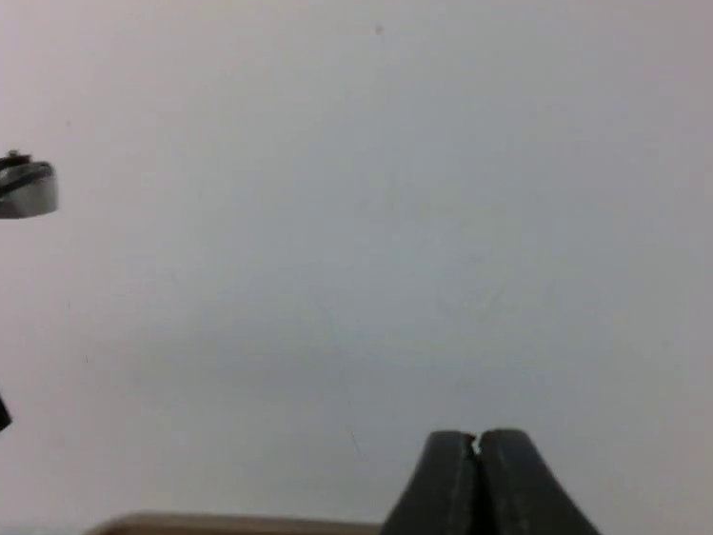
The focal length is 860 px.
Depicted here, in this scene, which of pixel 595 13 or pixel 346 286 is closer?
pixel 595 13

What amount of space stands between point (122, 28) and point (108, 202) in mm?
135

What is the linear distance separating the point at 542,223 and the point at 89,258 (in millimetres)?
367

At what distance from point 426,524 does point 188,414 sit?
67.8 centimetres

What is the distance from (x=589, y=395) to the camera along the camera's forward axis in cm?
62.3

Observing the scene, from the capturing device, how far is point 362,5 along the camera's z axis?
582mm

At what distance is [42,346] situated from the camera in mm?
769

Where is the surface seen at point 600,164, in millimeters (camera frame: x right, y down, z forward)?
(163, -69, 566)

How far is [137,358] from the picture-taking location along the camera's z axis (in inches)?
29.17

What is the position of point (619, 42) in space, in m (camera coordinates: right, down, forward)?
(0.166, -0.143, 0.536)

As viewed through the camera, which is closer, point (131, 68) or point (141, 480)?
point (131, 68)

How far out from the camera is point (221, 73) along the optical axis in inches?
24.95

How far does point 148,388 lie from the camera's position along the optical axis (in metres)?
0.749

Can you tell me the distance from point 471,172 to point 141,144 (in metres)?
0.254

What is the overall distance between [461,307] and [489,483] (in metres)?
0.539

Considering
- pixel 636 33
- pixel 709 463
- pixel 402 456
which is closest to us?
pixel 636 33

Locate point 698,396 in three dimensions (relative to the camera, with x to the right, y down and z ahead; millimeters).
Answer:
(243, 92, 596)

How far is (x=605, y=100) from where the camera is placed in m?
0.551

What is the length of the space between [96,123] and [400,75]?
0.243m

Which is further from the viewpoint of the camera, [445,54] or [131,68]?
[131,68]

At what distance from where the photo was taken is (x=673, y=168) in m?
0.551

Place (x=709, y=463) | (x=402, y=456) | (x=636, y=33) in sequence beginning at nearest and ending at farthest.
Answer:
(x=636, y=33) → (x=709, y=463) → (x=402, y=456)

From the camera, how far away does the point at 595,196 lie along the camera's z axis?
574 millimetres
